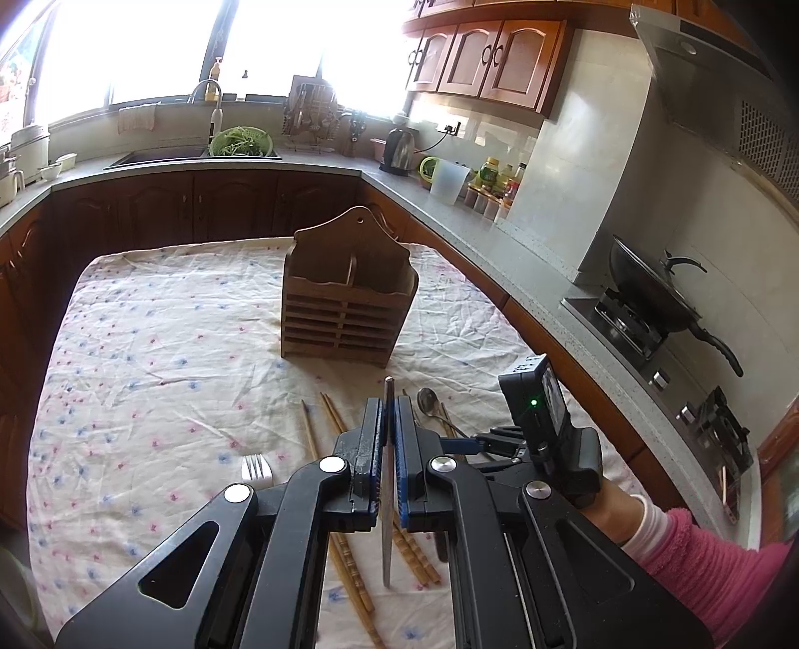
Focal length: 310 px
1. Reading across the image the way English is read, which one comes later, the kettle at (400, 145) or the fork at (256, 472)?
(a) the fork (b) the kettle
(b)
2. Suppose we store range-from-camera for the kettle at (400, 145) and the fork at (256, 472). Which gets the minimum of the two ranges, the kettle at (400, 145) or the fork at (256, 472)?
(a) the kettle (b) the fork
(b)
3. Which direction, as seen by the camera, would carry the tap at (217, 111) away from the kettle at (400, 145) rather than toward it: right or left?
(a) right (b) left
(b)
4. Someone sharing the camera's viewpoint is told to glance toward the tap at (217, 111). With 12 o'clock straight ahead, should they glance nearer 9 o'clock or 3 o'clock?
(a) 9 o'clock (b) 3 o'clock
(a)
